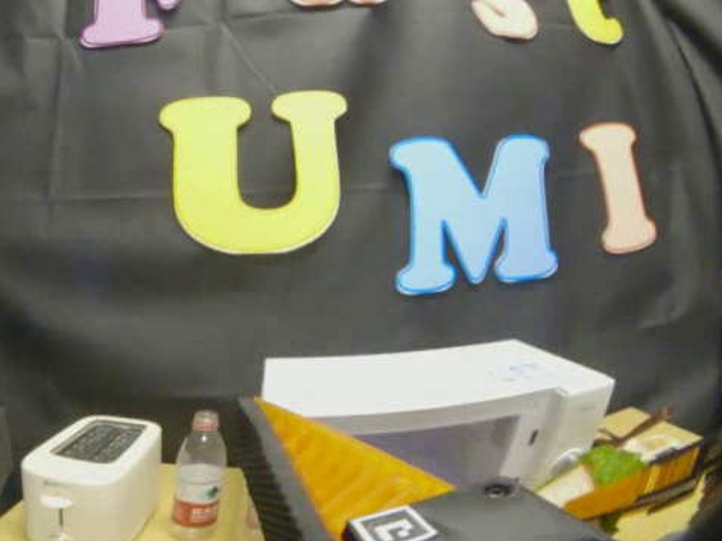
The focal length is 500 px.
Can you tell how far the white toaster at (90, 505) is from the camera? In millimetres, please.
443 millimetres
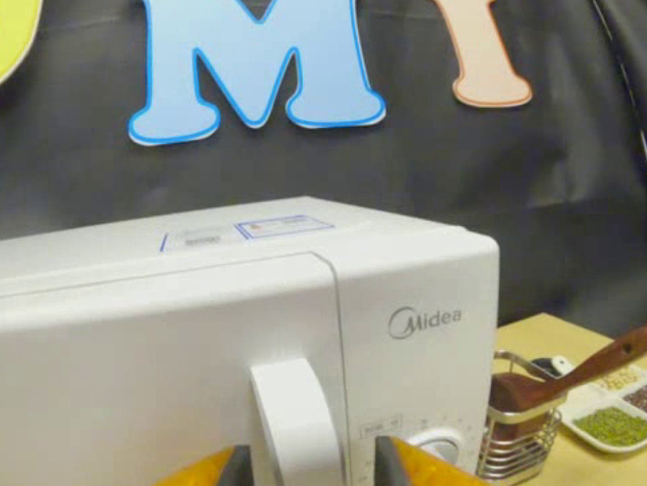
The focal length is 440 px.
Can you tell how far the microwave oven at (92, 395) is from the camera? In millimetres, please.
124 millimetres
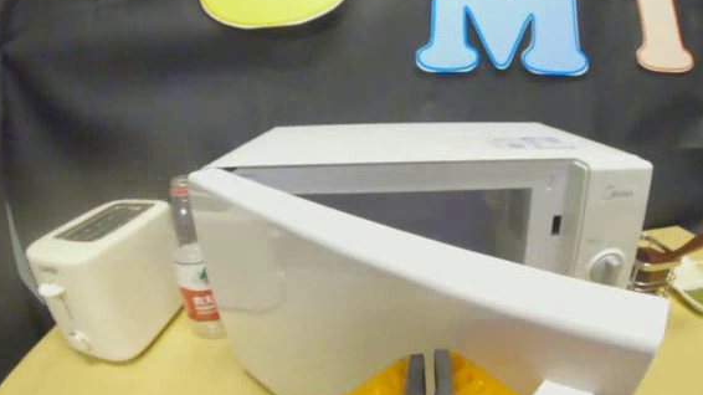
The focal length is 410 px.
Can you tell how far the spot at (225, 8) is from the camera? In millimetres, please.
642 millimetres
